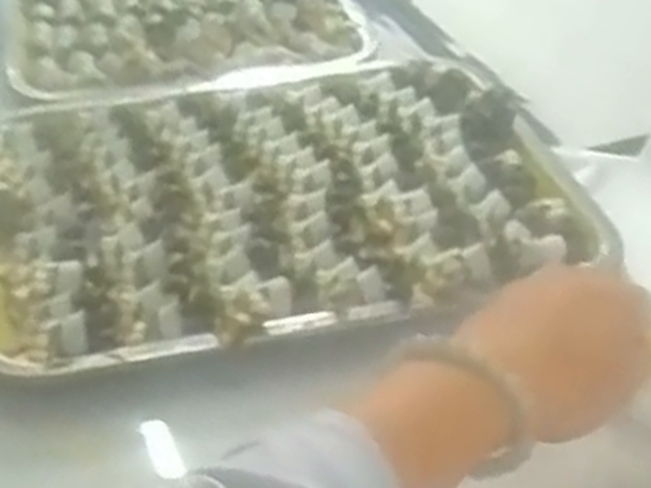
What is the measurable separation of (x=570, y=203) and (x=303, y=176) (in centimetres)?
15.6

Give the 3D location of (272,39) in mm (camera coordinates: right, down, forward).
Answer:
(-39, -146, 809)

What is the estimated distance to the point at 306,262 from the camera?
1.963 feet

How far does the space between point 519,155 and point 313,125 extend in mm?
131

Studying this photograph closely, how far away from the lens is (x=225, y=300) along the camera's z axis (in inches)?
22.42

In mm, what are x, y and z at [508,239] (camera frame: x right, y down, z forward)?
(98, -2, 603)

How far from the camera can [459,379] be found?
0.384 meters

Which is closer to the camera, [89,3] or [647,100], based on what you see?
[647,100]

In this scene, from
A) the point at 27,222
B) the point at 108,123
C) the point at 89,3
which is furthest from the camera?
the point at 89,3

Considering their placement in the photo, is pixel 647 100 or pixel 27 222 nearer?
pixel 27 222

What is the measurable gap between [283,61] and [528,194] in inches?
9.10

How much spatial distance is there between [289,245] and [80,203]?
129 mm

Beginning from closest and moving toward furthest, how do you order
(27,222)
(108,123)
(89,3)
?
(27,222), (108,123), (89,3)

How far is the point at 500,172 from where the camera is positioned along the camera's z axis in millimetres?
675

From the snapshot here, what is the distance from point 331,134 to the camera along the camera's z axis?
709 mm

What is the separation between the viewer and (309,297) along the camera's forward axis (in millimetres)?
581

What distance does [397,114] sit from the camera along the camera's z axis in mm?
733

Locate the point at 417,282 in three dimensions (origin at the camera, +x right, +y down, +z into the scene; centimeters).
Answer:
(4.8, 2.1, 58.2)

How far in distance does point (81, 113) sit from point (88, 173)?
6.4 cm

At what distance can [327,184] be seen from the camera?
662 mm

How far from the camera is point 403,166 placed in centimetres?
67.6

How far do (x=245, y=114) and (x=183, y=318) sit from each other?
20.3 centimetres
